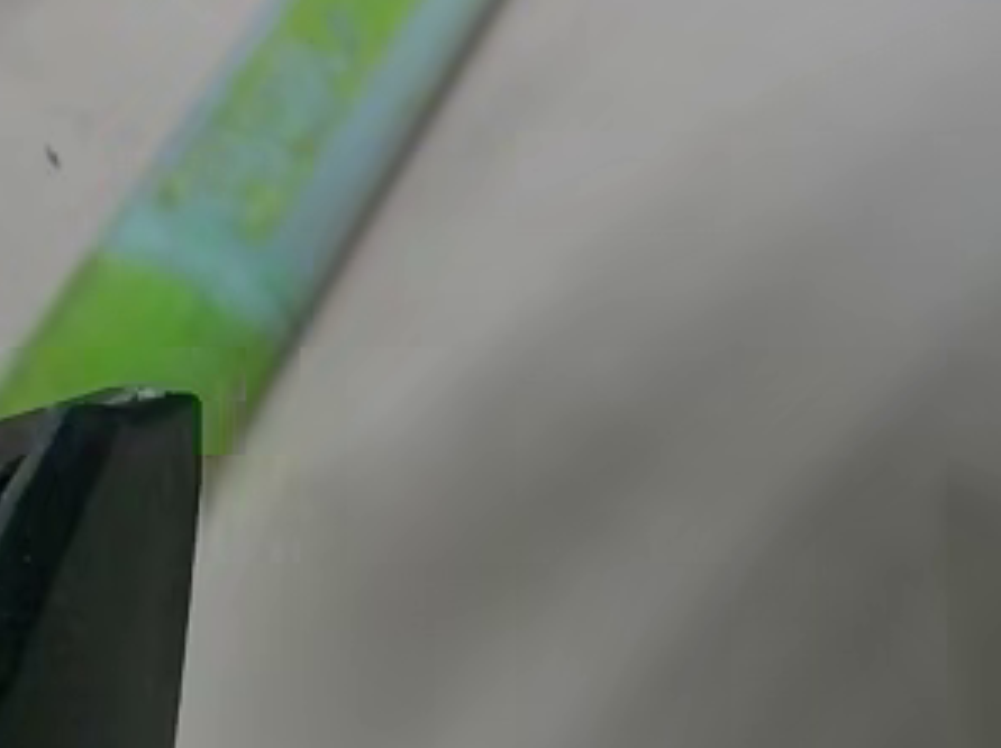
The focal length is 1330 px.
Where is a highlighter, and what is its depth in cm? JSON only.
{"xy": [203, 274], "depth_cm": 14.4}
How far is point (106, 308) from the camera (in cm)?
14.3
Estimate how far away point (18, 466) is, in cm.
7.2
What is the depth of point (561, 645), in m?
0.14
